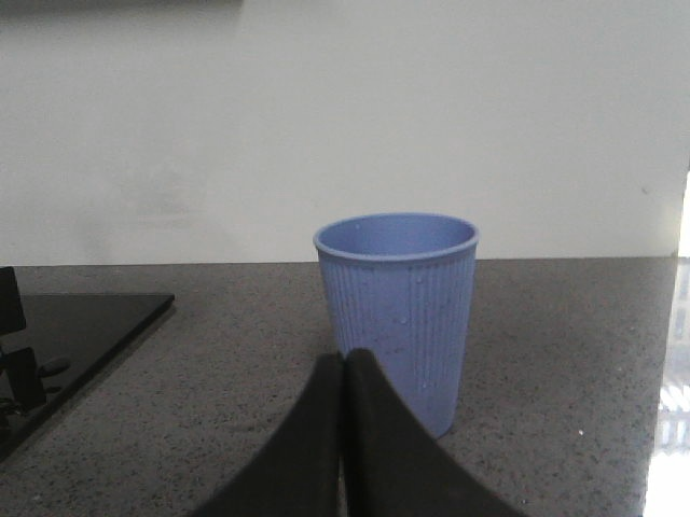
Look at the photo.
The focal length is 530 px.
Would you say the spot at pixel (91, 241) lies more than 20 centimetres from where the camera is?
Yes.
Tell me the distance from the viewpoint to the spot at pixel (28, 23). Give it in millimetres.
529 millimetres.
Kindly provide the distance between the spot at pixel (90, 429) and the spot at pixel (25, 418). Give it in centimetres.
3.7 centimetres.
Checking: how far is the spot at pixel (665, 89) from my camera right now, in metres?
0.467 metres.
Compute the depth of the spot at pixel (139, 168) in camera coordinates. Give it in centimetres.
55.2 centimetres.
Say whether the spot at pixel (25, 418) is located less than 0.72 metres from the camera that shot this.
Yes.
